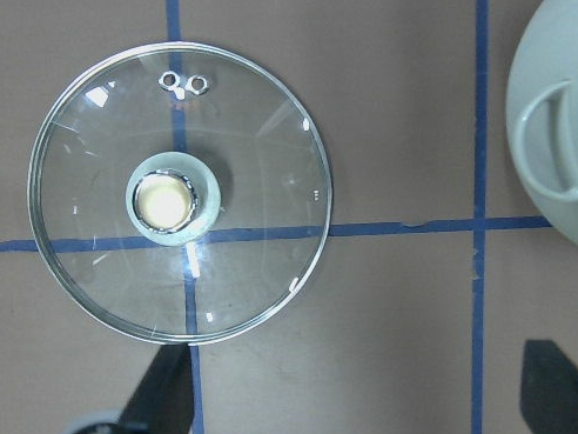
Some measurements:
Comparing how far the spot at (x=372, y=414) and the spot at (x=572, y=74) are from the camera, the farther is the spot at (x=372, y=414).
The spot at (x=337, y=139) has a depth from the camera of 43 cm.
The distance from the camera to the spot at (x=471, y=219) is 44 cm.
Measured point to point, the spot at (x=337, y=139) and the spot at (x=572, y=74) are 18 cm apart.
